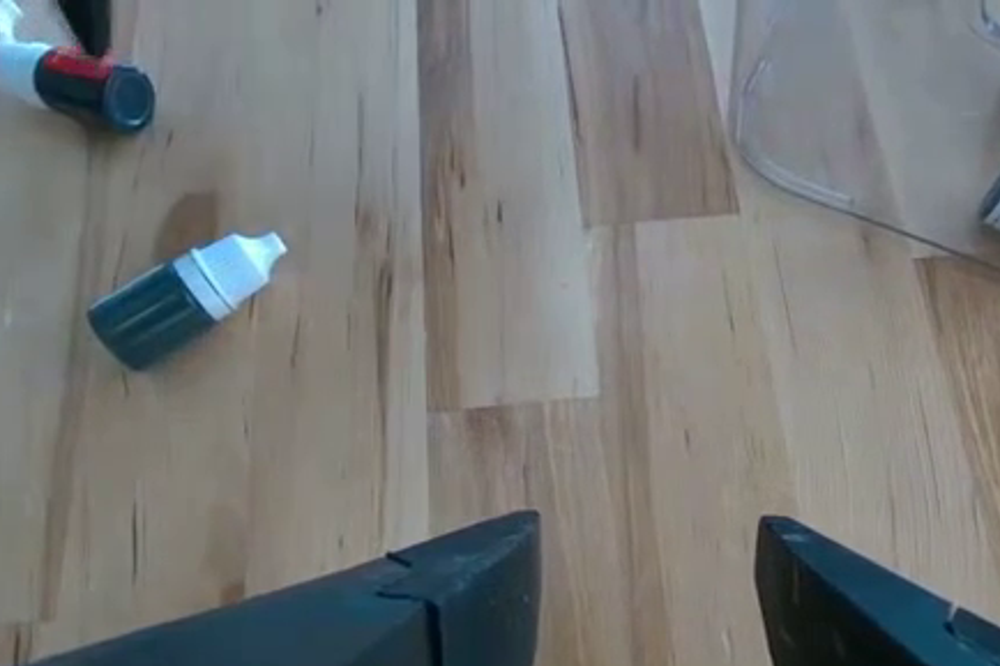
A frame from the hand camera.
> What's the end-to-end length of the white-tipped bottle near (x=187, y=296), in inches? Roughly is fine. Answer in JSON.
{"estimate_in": 2}
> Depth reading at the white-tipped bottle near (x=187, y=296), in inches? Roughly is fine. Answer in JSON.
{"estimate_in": 7}
